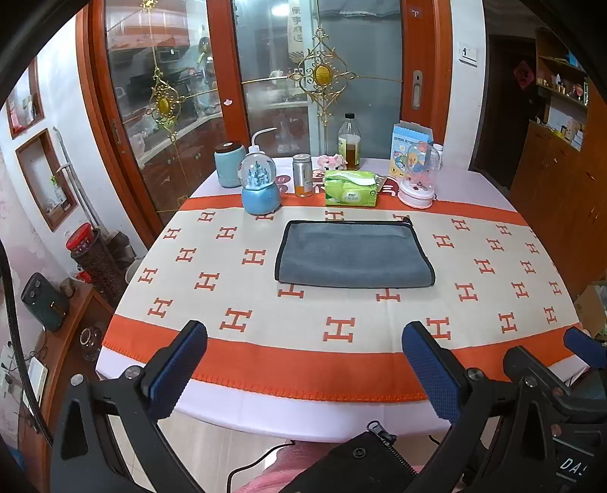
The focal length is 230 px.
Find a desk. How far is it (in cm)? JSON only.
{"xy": [342, 413], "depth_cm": 26.4}
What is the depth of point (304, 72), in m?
0.653
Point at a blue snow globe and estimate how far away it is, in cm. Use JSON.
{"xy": [261, 189], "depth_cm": 54.8}
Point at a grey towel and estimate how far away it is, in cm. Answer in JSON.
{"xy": [355, 255], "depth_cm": 45.6}
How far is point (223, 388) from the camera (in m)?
0.295
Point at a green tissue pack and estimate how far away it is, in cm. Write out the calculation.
Pixel: (351, 189)
Edges: (324, 187), (377, 189)
Size in the image = √((377 - 324)² + (189 - 187)²) = 53 px
Real size ≈ 13.2 cm
Distance = focal length · real size / size in the image = 230 · 13.2 / 53 = 57.3 cm
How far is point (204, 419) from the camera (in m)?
0.262
